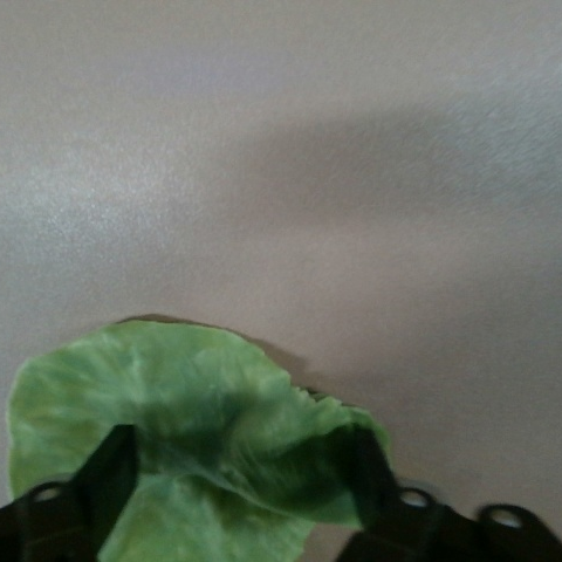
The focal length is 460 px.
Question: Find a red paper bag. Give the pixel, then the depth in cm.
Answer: Not found

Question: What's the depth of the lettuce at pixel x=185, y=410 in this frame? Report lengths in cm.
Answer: 13.7 centimetres

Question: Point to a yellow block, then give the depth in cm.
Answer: Yellow block not visible

